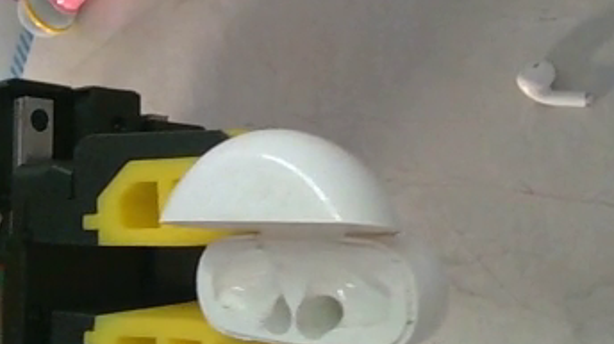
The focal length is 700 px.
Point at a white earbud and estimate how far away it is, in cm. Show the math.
Pixel: (536, 79)
Edge pixels: (525, 68), (572, 106)
Apparent span = √((572 - 525)² + (106 - 68)²) = 60 px
True span ≈ 2.6 cm
Depth = focal length × true span / apparent span = 700 × 2.6 / 60 = 30.3 cm
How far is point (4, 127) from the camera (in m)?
0.19
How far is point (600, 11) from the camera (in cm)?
30.5
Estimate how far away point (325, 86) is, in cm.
41.6
